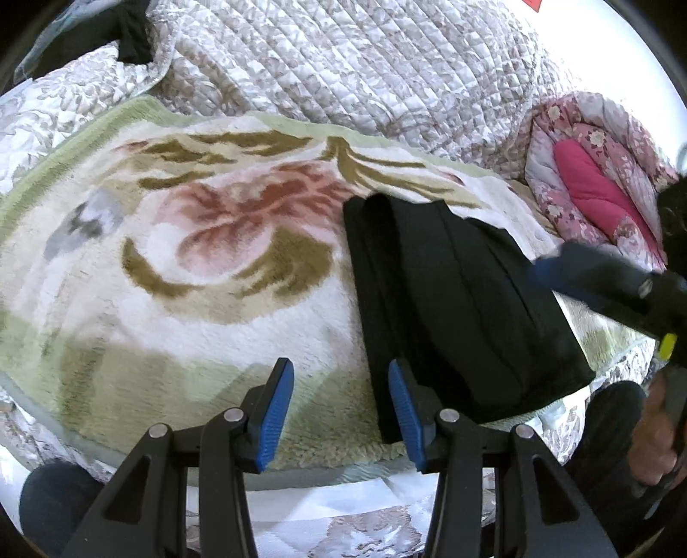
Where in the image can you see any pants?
(451, 300)

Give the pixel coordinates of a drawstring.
not in frame

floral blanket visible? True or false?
true

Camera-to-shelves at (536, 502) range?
not in view

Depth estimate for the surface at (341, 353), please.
~5.9 in

